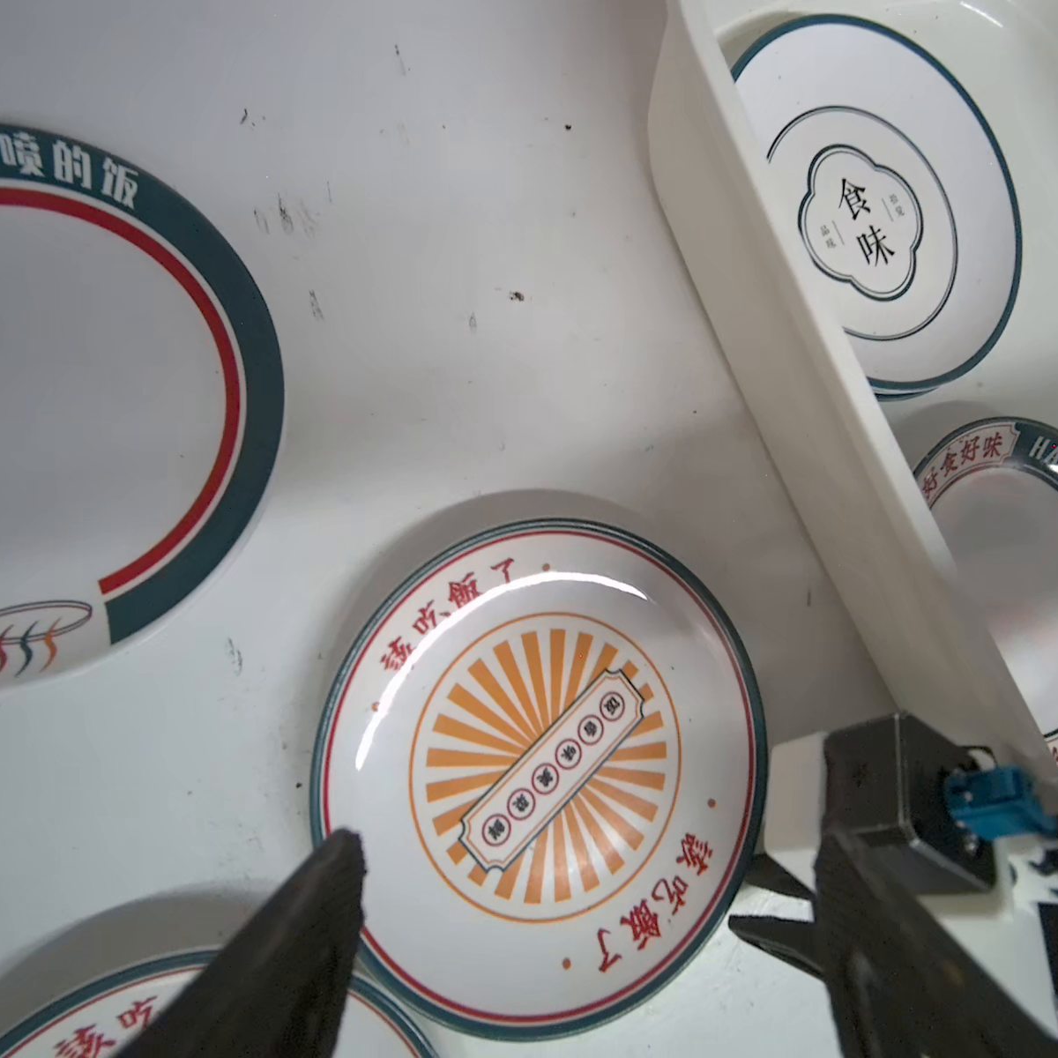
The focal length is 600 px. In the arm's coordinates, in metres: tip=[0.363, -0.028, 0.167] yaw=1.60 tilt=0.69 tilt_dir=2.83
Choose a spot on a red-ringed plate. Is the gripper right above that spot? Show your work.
Red-ringed plate: at (1, 404)
Going straight down, the gripper lands at: (477, 718)
Gap right in the picture: about -0.169 m
Gap up in the picture: about 0.106 m
Picture right, in the arm's axes = (cos(yaw), sin(yaw)) = (cos(1.60), sin(1.60)) = (-0.029, 1.000)
Picture up, in the arm's axes = (-sin(yaw), cos(yaw)) = (-1.000, -0.029)
Move = gap right * picture right + gap up * picture up = -0.169 * (-0.029, 1.000) + 0.106 * (-1.000, -0.029) = (-0.101, -0.172) m
Goal = tip + move = (0.363, -0.028) + (-0.101, -0.172) = (0.262, -0.200) m
Length of the move = sqrt((-0.101)^2 + (-0.172)^2) = 0.199 m
Lined up (within 0.02 m)? 0.199 >= 0.02, so no
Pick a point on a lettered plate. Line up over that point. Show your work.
Lettered plate: at (1028, 587)
Going straight down, the gripper lands at: (477, 718)
Gap right in the picture: about 0.285 m
Gap up in the picture: about 0.053 m
Picture right, in the arm's axes = (cos(yaw), sin(yaw)) = (cos(1.60), sin(1.60)) = (-0.029, 1.000)
Picture up, in the arm's axes = (-sin(yaw), cos(yaw)) = (-1.000, -0.029)
Move = gap right * picture right + gap up * picture up = 0.285 * (-0.029, 1.000) + 0.053 * (-1.000, -0.029) = (-0.061, 0.283) m
Goal = tip + move = (0.363, -0.028) + (-0.061, 0.283) = (0.302, 0.255) m
Length of the move = sqrt((-0.061)^2 + 0.283^2) = 0.289 m
Lined up already (within 0.02 m)? 0.289 >= 0.02, so no
